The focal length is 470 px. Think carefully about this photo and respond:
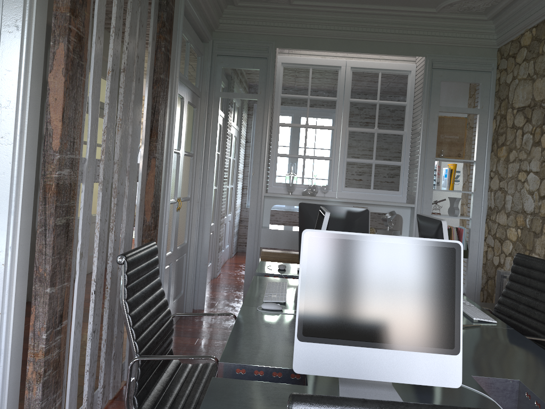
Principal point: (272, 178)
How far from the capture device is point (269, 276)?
123 inches

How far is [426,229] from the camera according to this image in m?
2.58

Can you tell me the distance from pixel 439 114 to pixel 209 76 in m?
3.42

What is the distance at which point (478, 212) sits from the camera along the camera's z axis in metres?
4.59

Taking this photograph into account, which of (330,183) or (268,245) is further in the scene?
(330,183)

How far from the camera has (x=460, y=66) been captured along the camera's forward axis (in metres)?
4.59

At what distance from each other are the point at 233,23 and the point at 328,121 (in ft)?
4.57

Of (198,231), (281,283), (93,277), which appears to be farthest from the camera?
(198,231)

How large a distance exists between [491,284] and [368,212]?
2172 millimetres

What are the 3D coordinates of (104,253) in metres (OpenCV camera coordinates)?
(-0.88, 0.40, 2.47)

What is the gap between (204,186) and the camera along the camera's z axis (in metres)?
4.70

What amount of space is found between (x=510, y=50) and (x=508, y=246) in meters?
1.79

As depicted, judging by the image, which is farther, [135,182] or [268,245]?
[268,245]

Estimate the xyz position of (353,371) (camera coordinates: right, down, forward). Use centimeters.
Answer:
(23, 56, 136)

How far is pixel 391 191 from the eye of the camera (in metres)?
4.97

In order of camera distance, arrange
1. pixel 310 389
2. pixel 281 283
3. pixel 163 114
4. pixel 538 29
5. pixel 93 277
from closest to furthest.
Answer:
pixel 310 389 → pixel 93 277 → pixel 281 283 → pixel 163 114 → pixel 538 29

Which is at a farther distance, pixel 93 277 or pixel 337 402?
pixel 93 277

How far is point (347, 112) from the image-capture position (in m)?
5.01

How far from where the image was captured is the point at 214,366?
7.36ft

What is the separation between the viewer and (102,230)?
7.94 feet

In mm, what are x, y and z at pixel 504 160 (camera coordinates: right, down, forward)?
(2109, -160, 4288)

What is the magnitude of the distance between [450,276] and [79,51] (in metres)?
1.64

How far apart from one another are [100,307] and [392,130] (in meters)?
3.51
